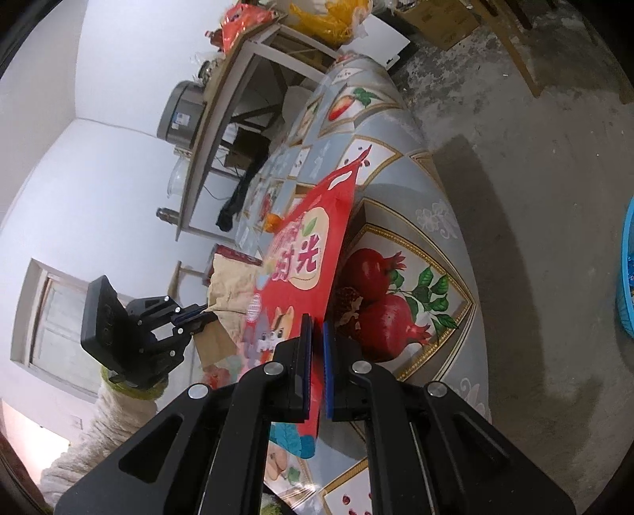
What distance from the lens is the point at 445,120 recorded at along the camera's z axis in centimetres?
69.7

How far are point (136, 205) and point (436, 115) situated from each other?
2246 millimetres

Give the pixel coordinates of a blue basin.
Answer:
(625, 269)

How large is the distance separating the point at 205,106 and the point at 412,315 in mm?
955

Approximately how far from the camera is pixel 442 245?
165 mm

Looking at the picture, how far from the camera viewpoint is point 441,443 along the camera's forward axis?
44 millimetres

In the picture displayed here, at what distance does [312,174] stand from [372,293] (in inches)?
8.80

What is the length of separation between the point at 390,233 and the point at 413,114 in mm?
1011

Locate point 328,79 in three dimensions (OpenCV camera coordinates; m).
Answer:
(0.032, -0.400, 0.425)

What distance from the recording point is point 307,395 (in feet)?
0.23

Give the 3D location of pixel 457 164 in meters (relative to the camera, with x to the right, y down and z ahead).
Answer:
(0.457, -0.308, 0.635)

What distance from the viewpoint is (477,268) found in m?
0.52

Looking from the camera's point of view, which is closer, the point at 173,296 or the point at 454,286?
the point at 454,286

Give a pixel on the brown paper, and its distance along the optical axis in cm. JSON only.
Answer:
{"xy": [230, 285], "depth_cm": 25.6}

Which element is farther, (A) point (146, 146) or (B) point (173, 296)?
(A) point (146, 146)

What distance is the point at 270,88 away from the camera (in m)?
1.39

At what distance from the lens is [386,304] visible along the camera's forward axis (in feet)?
0.49

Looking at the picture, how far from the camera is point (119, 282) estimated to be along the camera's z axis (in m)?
1.44

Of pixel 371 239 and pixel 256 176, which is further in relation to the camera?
pixel 256 176

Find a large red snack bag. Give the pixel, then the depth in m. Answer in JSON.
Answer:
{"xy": [305, 258], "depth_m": 0.151}
